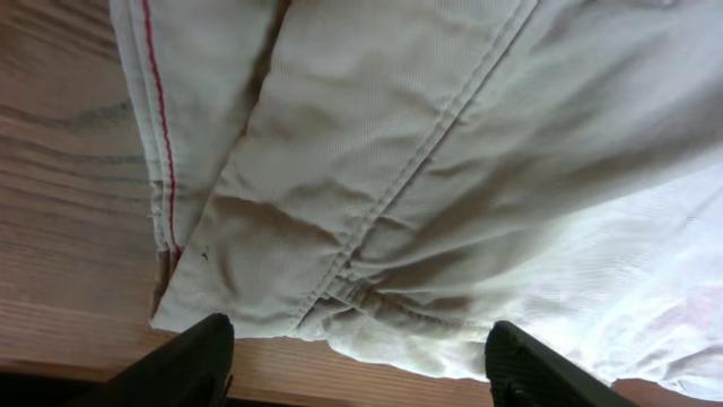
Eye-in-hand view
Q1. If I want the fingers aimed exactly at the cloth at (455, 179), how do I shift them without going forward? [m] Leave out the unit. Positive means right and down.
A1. [+0.024, -0.037]

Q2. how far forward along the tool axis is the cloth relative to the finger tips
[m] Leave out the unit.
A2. 0.015

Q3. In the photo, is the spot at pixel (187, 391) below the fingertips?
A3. yes

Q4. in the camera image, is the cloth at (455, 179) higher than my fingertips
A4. yes

